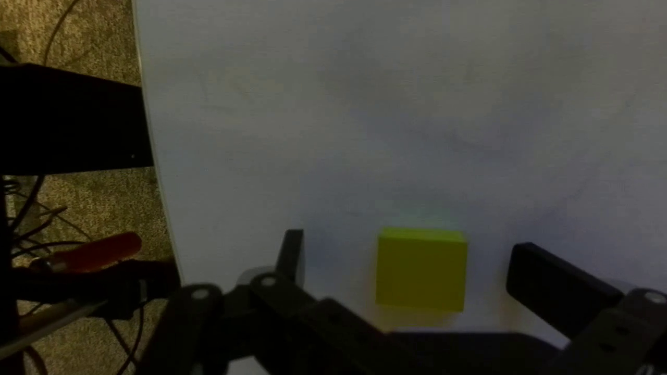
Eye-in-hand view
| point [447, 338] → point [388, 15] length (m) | 0.118 |
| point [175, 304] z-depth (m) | 0.103 |
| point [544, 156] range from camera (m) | 0.144 |
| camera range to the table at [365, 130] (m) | 0.155 |
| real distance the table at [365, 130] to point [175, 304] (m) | 0.094 |
